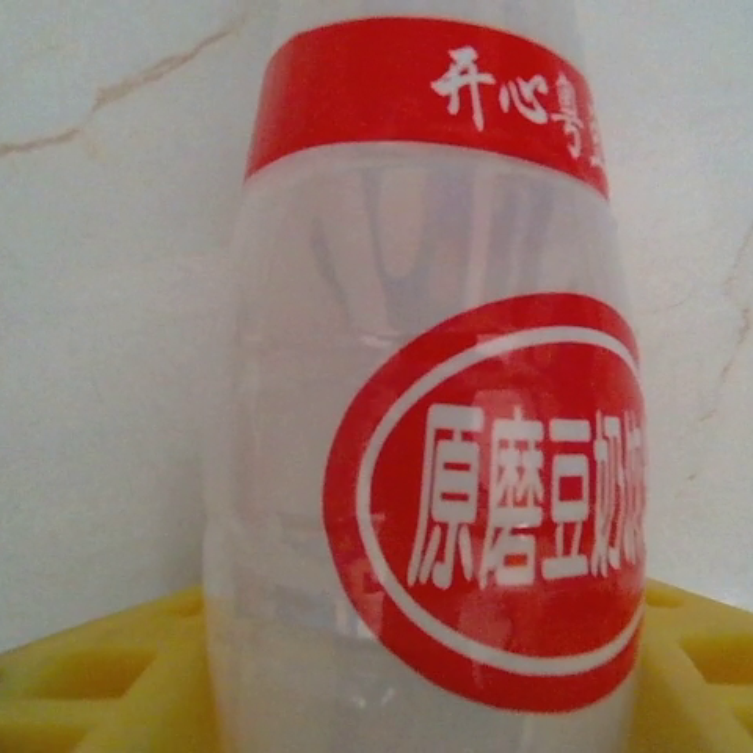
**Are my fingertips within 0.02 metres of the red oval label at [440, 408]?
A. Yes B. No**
B. No

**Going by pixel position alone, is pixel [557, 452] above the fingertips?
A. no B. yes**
B. yes

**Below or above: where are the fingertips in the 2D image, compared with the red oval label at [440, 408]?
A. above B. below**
B. below

